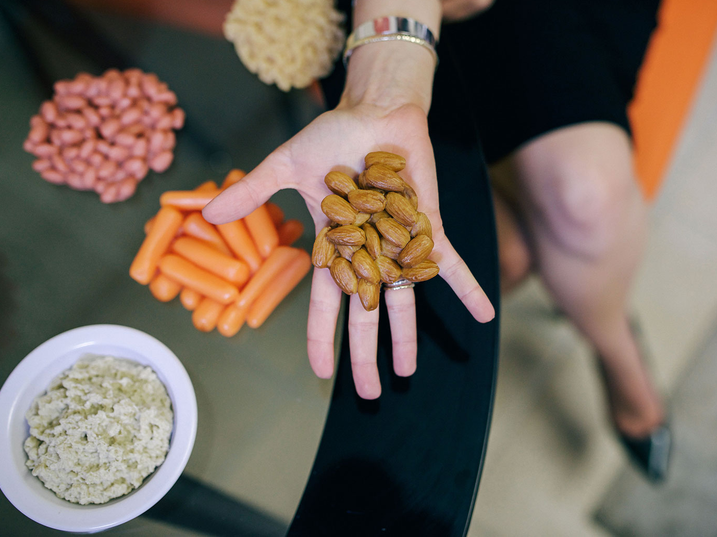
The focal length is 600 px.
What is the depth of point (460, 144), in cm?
41.6
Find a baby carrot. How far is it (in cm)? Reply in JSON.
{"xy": [278, 290], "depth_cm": 39.6}
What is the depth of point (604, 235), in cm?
54.6
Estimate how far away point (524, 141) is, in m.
0.531
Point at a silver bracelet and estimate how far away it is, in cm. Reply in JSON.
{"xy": [390, 34], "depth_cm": 41.9}
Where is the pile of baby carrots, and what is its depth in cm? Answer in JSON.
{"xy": [220, 259], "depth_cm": 39.5}
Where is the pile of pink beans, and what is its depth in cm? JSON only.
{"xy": [106, 131], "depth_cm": 42.9}
